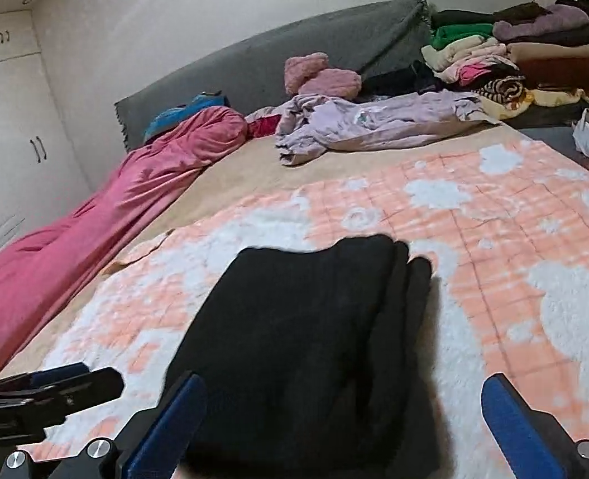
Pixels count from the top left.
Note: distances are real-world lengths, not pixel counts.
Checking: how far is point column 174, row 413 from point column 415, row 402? 14.0 cm
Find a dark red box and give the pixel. not visible
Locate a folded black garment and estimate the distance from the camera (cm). column 314, row 356, 20.1 cm
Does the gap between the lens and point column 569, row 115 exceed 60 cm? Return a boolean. true
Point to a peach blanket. column 542, row 261
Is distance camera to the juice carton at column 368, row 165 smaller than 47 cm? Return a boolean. juice carton not found
